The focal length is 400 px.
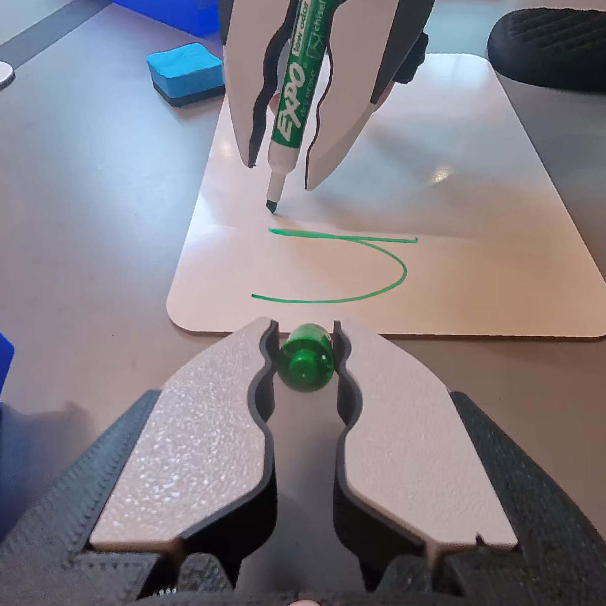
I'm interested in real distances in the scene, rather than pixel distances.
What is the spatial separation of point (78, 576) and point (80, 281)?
19.8 centimetres

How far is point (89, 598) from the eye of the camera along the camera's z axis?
5.1 centimetres

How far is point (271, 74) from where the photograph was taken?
22.2 centimetres

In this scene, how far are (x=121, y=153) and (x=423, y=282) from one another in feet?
0.766

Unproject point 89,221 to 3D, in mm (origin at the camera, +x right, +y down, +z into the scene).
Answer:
(-131, -47, 256)

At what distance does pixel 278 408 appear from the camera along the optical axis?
17.2 cm

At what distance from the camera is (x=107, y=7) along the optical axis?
1.646ft

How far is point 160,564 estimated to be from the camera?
5.7 cm

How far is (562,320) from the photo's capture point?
200 millimetres

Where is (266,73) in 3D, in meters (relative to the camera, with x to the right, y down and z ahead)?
(-0.018, -0.112, 0.217)

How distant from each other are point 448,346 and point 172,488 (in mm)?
156

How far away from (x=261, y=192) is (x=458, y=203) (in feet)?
0.413

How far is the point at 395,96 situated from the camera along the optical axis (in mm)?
353

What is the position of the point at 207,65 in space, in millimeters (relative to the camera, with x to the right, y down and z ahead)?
(-75, -184, 346)

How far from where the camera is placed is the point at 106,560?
0.056 metres

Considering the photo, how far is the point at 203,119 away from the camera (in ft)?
1.101
